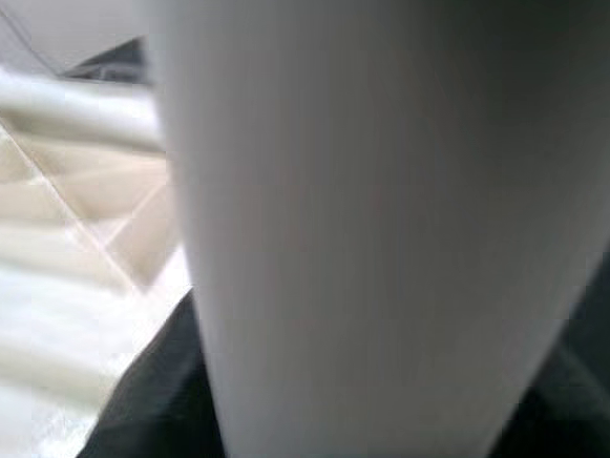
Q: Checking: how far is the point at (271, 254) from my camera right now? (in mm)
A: Roughly 49 millimeters
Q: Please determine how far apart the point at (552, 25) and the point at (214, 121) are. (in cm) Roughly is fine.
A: Roughly 3 centimeters
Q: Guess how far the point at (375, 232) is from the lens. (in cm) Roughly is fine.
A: Roughly 4 centimeters
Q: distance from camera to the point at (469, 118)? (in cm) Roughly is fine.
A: Roughly 4 centimeters
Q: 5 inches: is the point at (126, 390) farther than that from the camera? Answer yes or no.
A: No
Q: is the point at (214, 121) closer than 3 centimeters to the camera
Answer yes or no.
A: No
